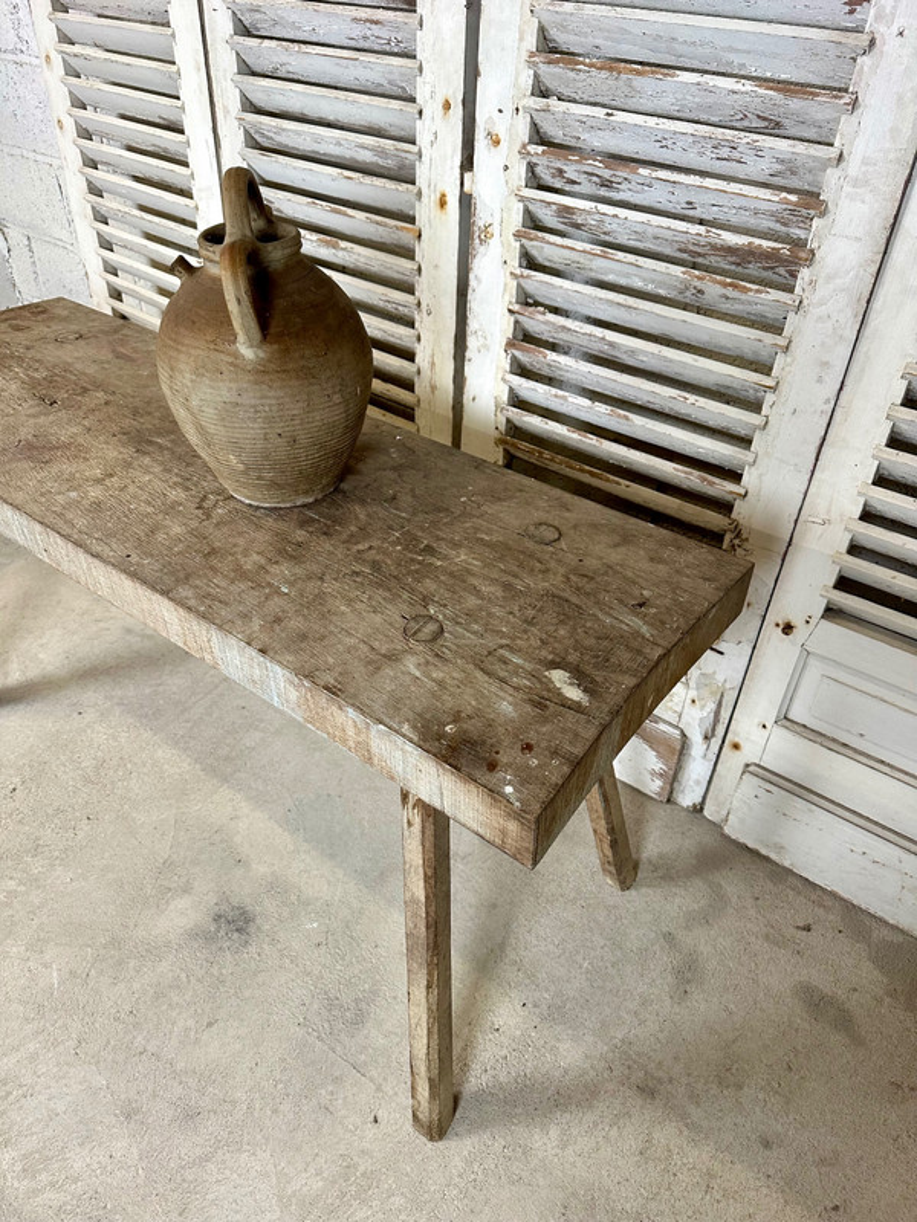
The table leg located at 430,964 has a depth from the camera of 129 cm.
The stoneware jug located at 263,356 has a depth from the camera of 126 cm.
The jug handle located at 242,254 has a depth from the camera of 123 cm.
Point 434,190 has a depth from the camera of 156 cm.
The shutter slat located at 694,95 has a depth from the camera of 131 cm.
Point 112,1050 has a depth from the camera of 146 cm.
